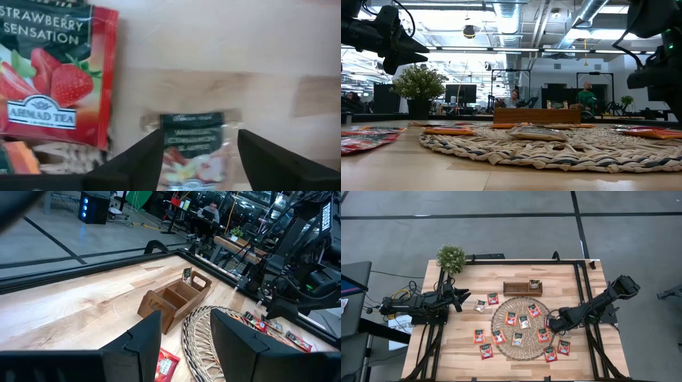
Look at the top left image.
### Left/right offset of the red strawberry sachet @ (x=51, y=74) with respect to the end effector (inches)? A rough figure will do.
left 3

